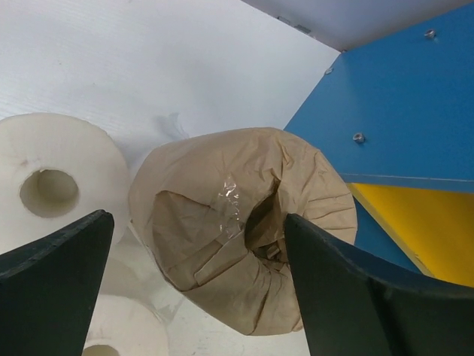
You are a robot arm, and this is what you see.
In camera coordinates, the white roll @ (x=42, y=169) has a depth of 22 cm.
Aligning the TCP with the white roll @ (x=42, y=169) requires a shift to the left.
